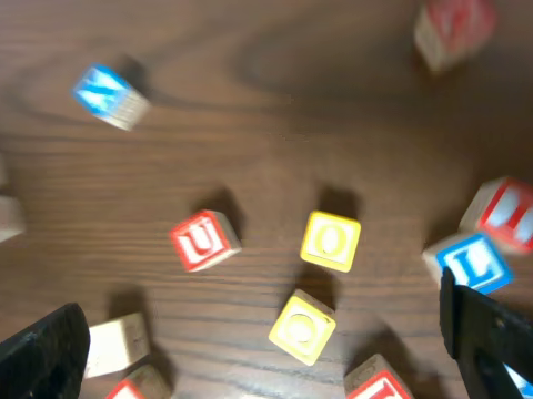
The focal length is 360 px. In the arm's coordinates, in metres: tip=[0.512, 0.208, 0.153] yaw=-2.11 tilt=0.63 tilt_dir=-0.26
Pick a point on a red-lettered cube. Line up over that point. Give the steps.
Red-lettered cube: pixel (512, 212)
Spot straight below the gripper: (301, 290)
Gap right in the picture ≈ 0.119 m
Gap up in the picture ≈ 0.044 m
Picture right, in the arm's axes = (cos(yaw), sin(yaw)) = (cos(-2.11), sin(-2.11)) = (-0.513, -0.858)
Picture up, in the arm's axes = (-sin(yaw), cos(yaw)) = (0.858, -0.513)
Move = gap right × picture right + gap up × picture up = 0.119 × (-0.513, -0.858) + 0.044 × (0.858, -0.513) = (-0.023, -0.125) m
Goal = tip + move = (0.512, 0.208) + (-0.023, -0.125) = (0.489, 0.083) m
Length of the move = √((-0.023)² + (-0.125)²) = 0.127 m
Already lined up (within 0.02 m)? 0.127 ≥ 0.02, so no
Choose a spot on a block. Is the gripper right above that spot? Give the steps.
Block: pixel (207, 243)
Spot straight below the gripper: (301, 290)
Gap right in the picture ≈ -0.058 m
Gap up in the picture ≈ 0.029 m
Picture right, in the arm's axes = (cos(yaw), sin(yaw)) = (cos(-2.11), sin(-2.11)) = (-0.513, -0.858)
Picture up, in the arm's axes = (-sin(yaw), cos(yaw)) = (0.858, -0.513)
Move = gap right × picture right + gap up × picture up = -0.058 × (-0.513, -0.858) + 0.029 × (0.858, -0.513) = (0.055, 0.035) m
Goal = tip + move = (0.512, 0.208) + (0.055, 0.035) = (0.567, 0.243) m
Length of the move = √(0.055² + 0.035²) = 0.065 m
Lined up (within 0.02 m)? 0.065 ≥ 0.02, so no
